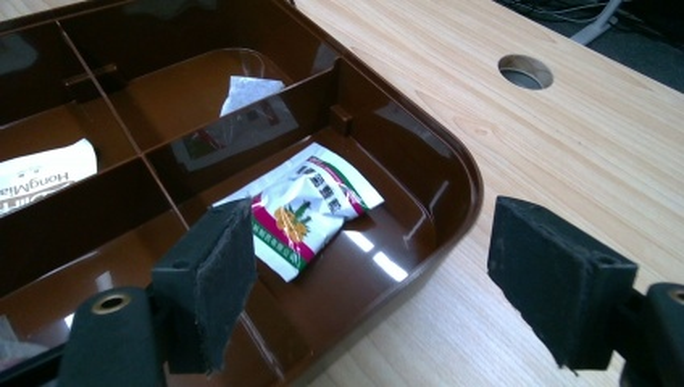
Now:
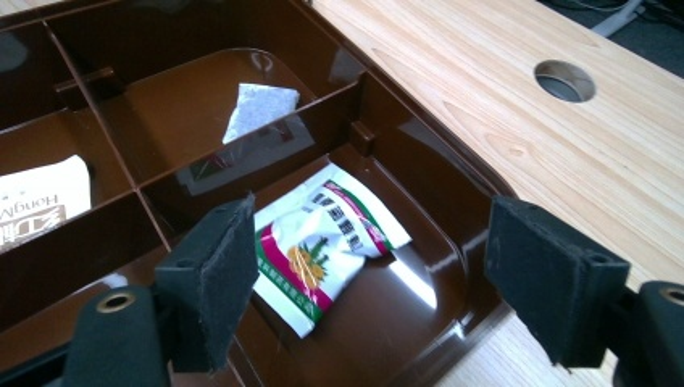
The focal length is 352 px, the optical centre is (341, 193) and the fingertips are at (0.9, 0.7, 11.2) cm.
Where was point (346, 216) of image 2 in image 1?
[326, 183]
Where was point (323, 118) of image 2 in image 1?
[305, 104]
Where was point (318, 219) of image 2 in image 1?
[301, 185]
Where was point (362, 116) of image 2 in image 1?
[340, 101]
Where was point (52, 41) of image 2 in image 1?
[63, 38]
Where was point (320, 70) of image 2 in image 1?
[303, 64]
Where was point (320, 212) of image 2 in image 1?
[303, 179]
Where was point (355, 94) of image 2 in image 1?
[333, 80]
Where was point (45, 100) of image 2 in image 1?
[53, 95]
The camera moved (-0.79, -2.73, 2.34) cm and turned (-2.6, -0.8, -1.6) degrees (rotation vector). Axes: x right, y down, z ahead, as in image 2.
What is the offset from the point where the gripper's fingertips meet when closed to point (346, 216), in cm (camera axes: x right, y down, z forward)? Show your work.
In image 1: (326, 183)
Lens distortion: small
Without the rotation = (326, 183) rotated by (2.6, 0.8, 1.6) degrees = (331, 167)
Parallax in y = 167 − 216 = -49 px
Pixels from centre = 167 − 193 = -26 px
Depth = (focal length × move down − pixels from centre × move ahead) / parallax = (352 × (-2.73) − (-26) × 2.34) / (-49) = (-960.96 − (-60.84)) / (-49) = -900.12 / (-49) = 18.4 cm
Right of the camera = (x − centre x) × depth / focal length = (346 − 341) × 18.4 / 352 = 0.3 cm
Down from the camera = (y − centre y) × depth / focal length = (216 − 193) × 18.4 / 352 = 1.2 cm
Offset = (right, down, depth) − fingertips = (0.3, 1.2, 18.4) − (0.9, 0.7, 11.2) = (-0.6, 0.5, 7.2) cm
Between the fingers? no
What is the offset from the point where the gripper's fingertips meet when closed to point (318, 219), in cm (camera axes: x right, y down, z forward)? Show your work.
In image 1: (301, 185)
Lens distortion: small
Without the rotation = (301, 185) rotated by (2.6, 0.8, 1.6) degrees = (306, 168)
Parallax in y = 168 − 219 = -51 px
Pixels from centre = 168 − 193 = -25 px
Depth = (focal length × move down − pixels from centre × move ahead) / parallax = (352 × (-2.73) − (-25) × 2.34) / (-51) = (-960.96 − (-58.5)) / (-51) = -902.46 / (-51) = 17.7 cm
Right of the camera = (x − centre x) × depth / focal length = (318 − 341) × 17.7 / 352 = -1.2 cm
Down from the camera = (y − centre y) × depth / focal length = (219 − 193) × 17.7 / 352 = 1.3 cm
Offset = (right, down, depth) − fingertips = (-1.2, 1.3, 17.7) − (0.9, 0.7, 11.2) = (-2.1, 0.6, 6.5) cm
Between the fingers? no
